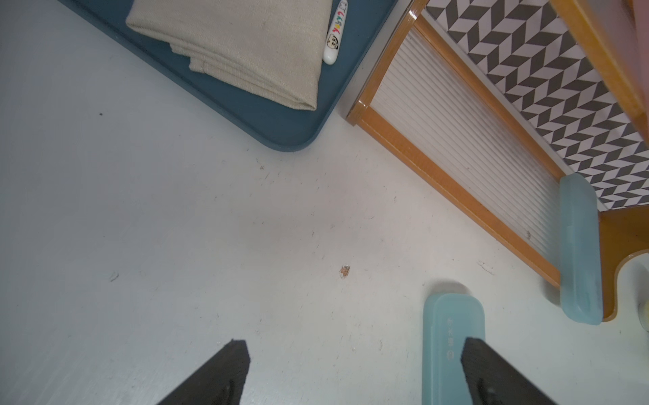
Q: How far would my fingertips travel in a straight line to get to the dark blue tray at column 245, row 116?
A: About 19.9 cm.
